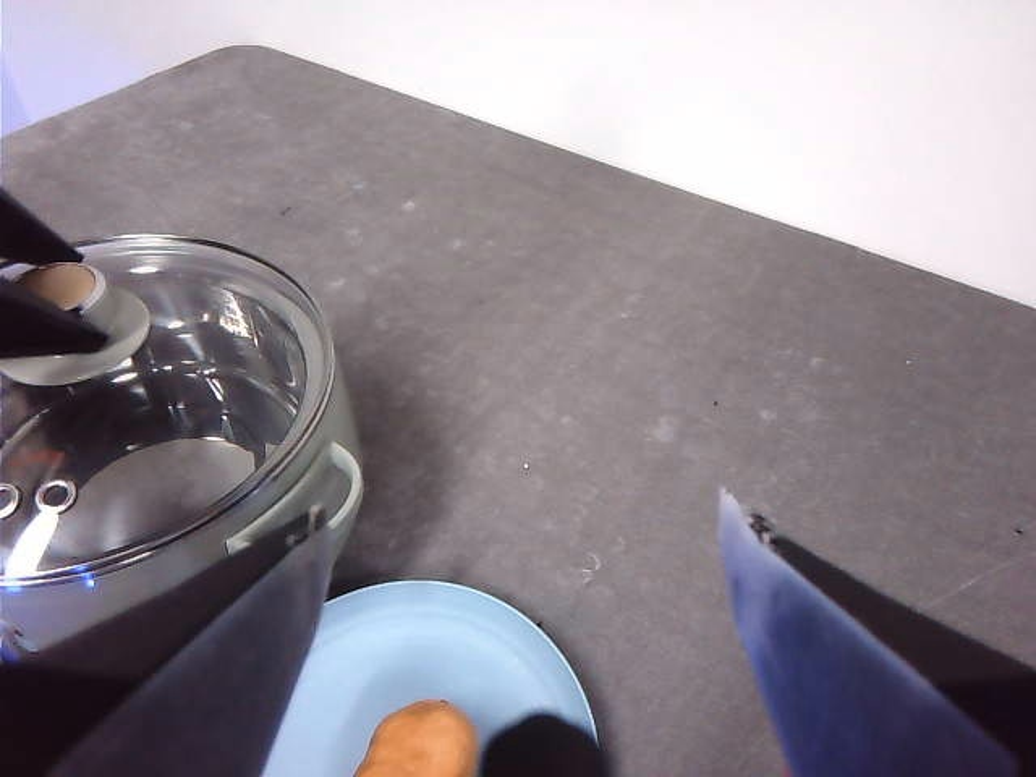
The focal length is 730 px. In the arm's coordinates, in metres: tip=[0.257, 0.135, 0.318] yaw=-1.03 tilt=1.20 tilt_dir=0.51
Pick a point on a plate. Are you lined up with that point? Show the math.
Plate: pixel (394, 643)
Where the gripper would land if lowered vertically: below the image
Gap right in the image ≈ -0.047 m
Gap up in the image ≈ 0.131 m
Image right, in the arm's axes = (cos(yaw), sin(yaw)) = (cos(-1.03), sin(-1.03)) = (0.515, -0.857)
Image up, in the arm's axes = (-sin(yaw), cos(yaw)) = (0.857, 0.515)
Move = gap right × image right + gap up × image up = -0.047 × (0.515, -0.857) + 0.131 × (0.857, 0.515) = (0.088, 0.108) m
Goal = tip + move = (0.257, 0.135) + (0.088, 0.108) = (0.345, 0.243) m
Length of the move = √(0.088² + 0.108²) = 0.139 m
Lined up (within 0.02 m)? 0.139 ≥ 0.02, so no
